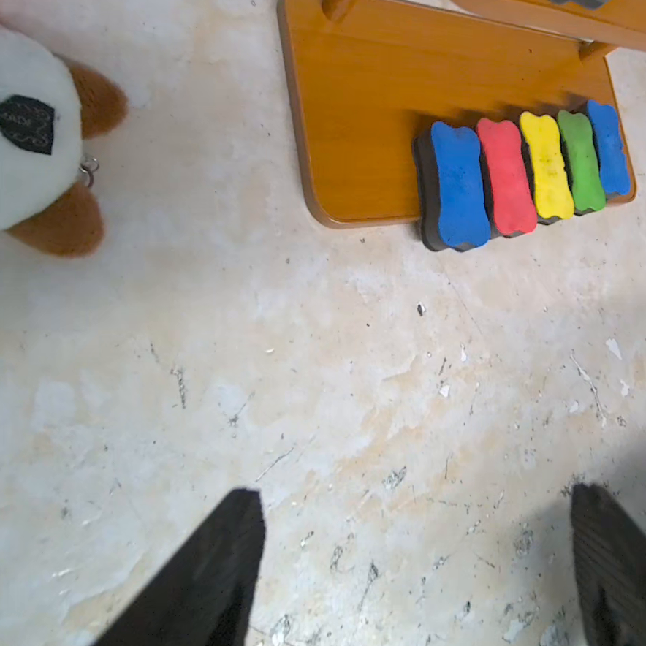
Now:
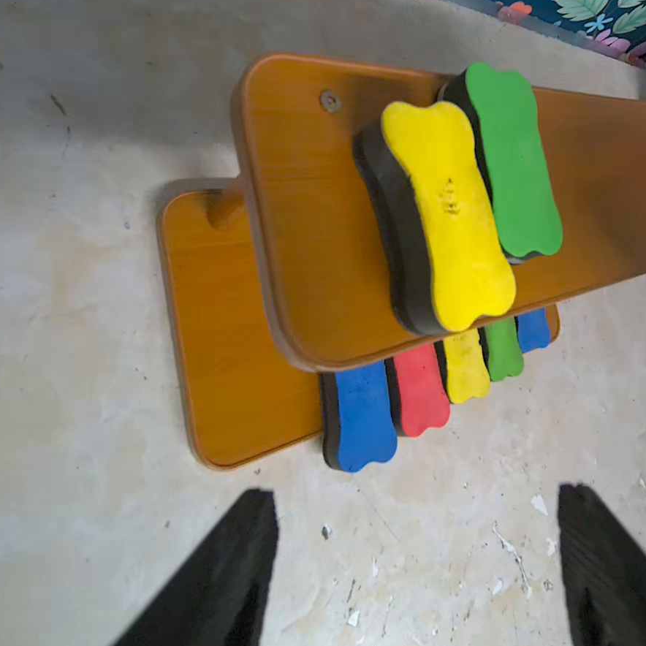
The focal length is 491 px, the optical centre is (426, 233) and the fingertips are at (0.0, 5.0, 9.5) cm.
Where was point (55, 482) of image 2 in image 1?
[197, 198]
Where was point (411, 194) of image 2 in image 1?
out of view
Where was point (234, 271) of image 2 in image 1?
[342, 59]
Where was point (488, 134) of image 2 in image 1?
out of view
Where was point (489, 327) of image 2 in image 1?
[572, 148]
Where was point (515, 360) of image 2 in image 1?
[597, 196]
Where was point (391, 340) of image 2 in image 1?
out of view
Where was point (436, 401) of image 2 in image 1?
[525, 208]
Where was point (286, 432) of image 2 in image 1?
[387, 208]
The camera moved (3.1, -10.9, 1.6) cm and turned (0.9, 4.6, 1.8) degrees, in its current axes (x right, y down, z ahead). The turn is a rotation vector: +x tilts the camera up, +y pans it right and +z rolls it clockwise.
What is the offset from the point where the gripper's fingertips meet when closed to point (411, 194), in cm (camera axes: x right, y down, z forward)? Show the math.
In image 1: out of view, so can't triangulate
Estimated depth ~ 15.7 cm
Right of the camera = (x - centre x) * depth / focal length = (411 - 426) * 15.7 / 491 = -0.5 cm
Down from the camera = (y - centre y) * depth / focal length = (194 - 233) * 15.7 / 491 = -1.2 cm
From the fingertips = (right, down, depth) - fingertips = (-0.5, -1.2, 15.7) - (0.0, 5.0, 9.5) = (-0.5, -6.2, 6.2) cm
Between the fingers? no
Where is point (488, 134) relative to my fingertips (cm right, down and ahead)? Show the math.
In image 1: out of view, so can't triangulate
Estimated depth ~ 18.2 cm
Right of the camera ~ 2.3 cm
Down from the camera ~ -3.4 cm
From the fingertips = (right, down, depth) - fingertips = (2.3, -3.4, 18.2) - (0.0, 5.0, 9.5) = (2.3, -8.4, 8.7) cm
Between the fingers? no
